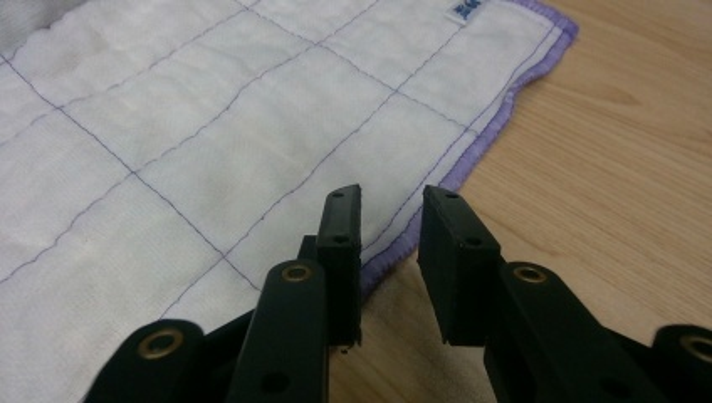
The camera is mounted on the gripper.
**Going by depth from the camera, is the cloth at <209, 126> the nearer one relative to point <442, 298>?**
No.

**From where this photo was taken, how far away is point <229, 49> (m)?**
0.167 m.

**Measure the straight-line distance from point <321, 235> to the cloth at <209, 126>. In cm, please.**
9.4 cm.

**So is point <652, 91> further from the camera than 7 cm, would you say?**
Yes.

